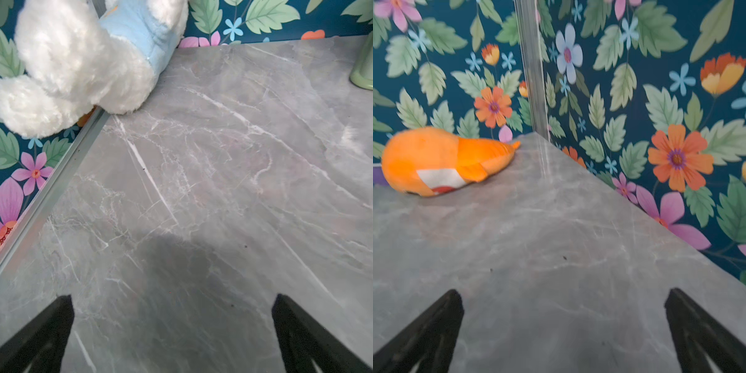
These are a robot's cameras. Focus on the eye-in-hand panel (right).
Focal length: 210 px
To grasp the orange plush near (440, 162), the gripper must open about 90mm.
The scene depth at the orange plush near (440, 162) is 307mm.
